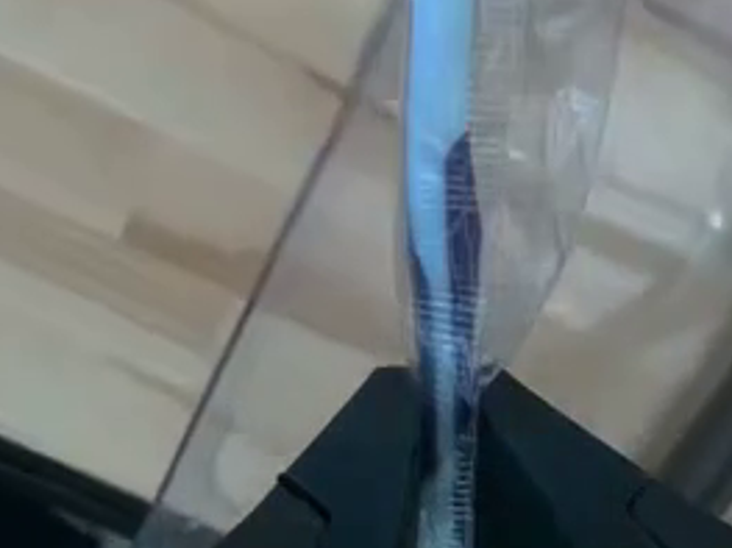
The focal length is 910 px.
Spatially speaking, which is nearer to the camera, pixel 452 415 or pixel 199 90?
pixel 452 415

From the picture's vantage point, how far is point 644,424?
0.33 meters

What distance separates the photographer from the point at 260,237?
318 millimetres

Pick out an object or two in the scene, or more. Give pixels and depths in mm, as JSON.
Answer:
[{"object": "handle", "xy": [452, 337], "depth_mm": 95}]

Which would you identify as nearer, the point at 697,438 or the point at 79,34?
the point at 79,34

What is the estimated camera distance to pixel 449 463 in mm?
94

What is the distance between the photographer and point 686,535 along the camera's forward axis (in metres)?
0.07

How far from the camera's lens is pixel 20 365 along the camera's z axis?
340 mm

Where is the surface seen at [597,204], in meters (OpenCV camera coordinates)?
(0.078, -0.024, 0.307)

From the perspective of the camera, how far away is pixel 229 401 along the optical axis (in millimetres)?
340

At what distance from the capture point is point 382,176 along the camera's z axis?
12.09 inches

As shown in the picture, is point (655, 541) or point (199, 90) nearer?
point (655, 541)

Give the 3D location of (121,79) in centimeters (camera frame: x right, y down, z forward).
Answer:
(-8.2, -6.5, 30.1)

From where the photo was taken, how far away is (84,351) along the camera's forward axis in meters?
0.34

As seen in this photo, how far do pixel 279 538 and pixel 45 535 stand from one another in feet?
1.09

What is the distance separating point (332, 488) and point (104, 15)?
0.26 m

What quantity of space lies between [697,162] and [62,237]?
22.0 cm

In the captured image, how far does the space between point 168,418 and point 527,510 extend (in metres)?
0.28
